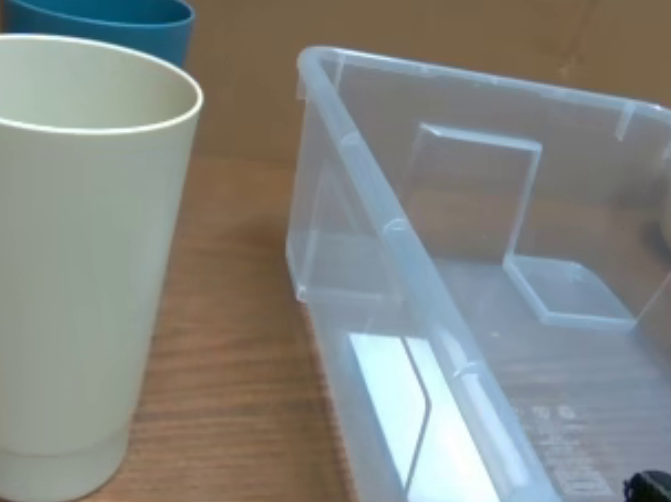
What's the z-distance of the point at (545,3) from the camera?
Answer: 0.605 metres
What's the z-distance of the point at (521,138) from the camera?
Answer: 0.511 metres
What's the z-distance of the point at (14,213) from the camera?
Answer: 0.201 metres
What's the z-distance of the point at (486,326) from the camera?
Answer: 0.469 metres
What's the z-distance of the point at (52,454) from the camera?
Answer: 0.261 metres
